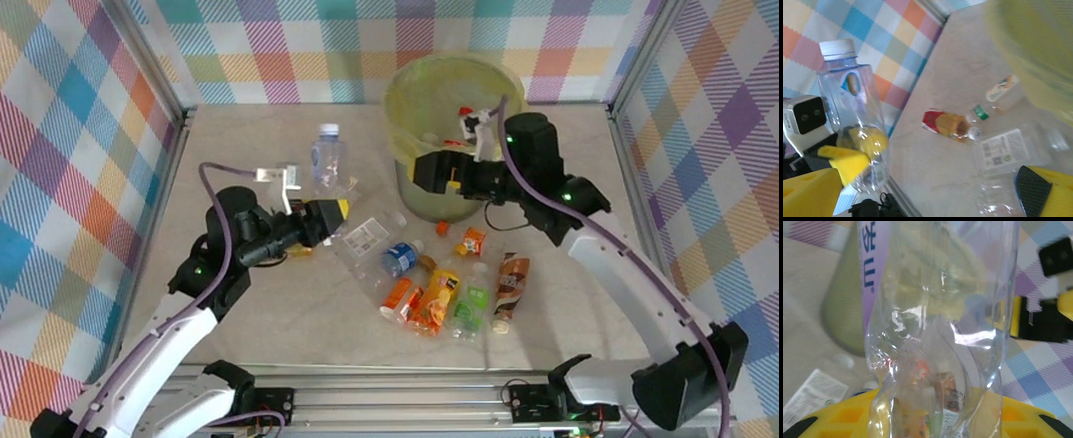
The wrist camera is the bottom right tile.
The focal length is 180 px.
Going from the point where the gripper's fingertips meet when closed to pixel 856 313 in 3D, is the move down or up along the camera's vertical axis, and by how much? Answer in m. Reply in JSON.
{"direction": "up", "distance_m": 0.064}

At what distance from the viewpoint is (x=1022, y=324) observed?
25.1cm

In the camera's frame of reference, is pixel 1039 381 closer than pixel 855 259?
No

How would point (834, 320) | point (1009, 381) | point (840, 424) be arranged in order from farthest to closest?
point (1009, 381) → point (834, 320) → point (840, 424)

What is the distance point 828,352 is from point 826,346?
14mm

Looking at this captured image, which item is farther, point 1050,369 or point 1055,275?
point 1050,369

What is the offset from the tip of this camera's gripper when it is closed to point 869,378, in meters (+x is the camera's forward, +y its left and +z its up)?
(0.294, 0.123, -0.071)

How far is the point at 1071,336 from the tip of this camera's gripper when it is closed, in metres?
0.215

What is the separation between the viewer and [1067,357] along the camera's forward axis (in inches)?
23.94

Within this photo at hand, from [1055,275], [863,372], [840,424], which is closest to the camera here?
[840,424]

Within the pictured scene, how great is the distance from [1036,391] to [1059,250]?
640mm

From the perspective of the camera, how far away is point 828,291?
0.366 meters

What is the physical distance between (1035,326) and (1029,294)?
0.517m

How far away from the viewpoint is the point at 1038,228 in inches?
25.58

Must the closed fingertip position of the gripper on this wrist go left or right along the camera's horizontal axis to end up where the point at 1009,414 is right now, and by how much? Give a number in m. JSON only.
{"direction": "right", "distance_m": 0.033}

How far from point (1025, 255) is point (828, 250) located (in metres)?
0.698

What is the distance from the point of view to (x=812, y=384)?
264 millimetres

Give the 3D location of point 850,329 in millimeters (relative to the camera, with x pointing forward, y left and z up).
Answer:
(344, 146, 1)

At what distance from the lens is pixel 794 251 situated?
1.460ft

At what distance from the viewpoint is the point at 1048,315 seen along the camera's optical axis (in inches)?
9.22

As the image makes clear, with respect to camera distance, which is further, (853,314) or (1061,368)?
(1061,368)

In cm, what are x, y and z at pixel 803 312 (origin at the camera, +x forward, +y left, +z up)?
(37.2, 25.8, 3.7)

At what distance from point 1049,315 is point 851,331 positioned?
329 mm

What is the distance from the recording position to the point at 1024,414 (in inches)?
2.52

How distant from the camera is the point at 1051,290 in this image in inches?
25.13

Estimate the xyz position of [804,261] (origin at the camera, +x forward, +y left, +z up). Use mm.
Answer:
(447, 308, 174)

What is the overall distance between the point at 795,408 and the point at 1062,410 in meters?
0.797
